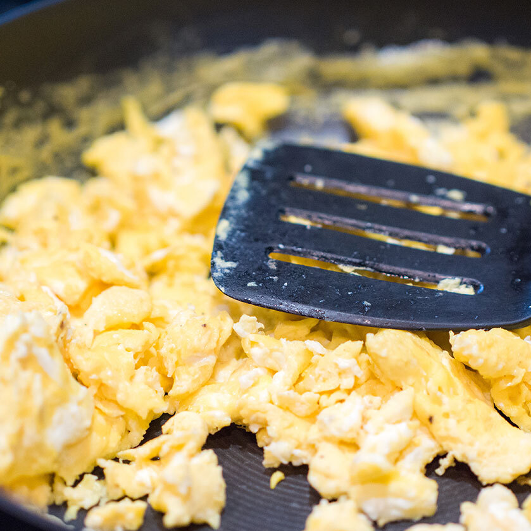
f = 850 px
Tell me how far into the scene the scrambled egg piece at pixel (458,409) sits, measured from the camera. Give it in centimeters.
19.8
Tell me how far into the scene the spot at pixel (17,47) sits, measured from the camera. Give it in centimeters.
25.5
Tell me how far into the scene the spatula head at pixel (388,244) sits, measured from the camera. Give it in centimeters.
22.3
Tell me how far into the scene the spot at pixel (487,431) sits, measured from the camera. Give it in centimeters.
19.9
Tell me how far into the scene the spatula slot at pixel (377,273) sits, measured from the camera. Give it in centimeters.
21.8
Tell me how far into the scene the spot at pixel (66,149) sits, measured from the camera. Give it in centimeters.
27.3
